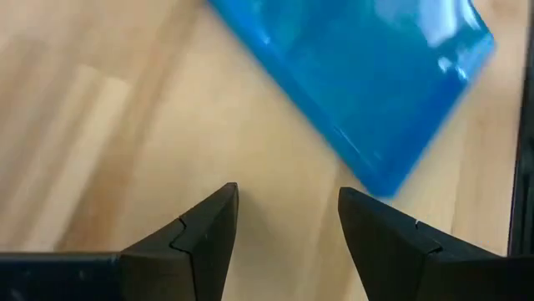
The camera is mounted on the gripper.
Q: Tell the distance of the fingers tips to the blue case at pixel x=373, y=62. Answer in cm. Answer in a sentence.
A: Right now, the blue case at pixel x=373, y=62 is 7.6 cm from the gripper tips.
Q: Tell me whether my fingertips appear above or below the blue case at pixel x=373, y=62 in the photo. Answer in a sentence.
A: The fingertips appear below the blue case at pixel x=373, y=62 in the photo.
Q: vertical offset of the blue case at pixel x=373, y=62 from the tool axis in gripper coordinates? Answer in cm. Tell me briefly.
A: Go 5.2 cm up.
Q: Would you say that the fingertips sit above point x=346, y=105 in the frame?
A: No.
